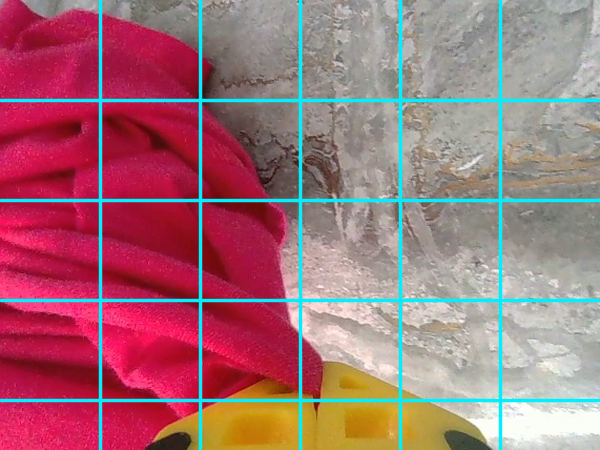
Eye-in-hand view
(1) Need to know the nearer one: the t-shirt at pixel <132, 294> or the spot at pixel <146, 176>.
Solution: The t-shirt at pixel <132, 294>.
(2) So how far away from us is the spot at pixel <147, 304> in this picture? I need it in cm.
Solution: 8.3 cm.
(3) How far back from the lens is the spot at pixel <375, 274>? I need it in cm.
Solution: 18.3 cm.
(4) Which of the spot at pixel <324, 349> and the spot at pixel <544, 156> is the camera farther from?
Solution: The spot at pixel <324, 349>.
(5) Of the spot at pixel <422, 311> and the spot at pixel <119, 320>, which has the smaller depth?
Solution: The spot at pixel <119, 320>.
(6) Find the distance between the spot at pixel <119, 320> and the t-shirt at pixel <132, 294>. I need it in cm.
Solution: 0.6 cm.
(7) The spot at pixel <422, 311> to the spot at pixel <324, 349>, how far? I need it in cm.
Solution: 6.2 cm.
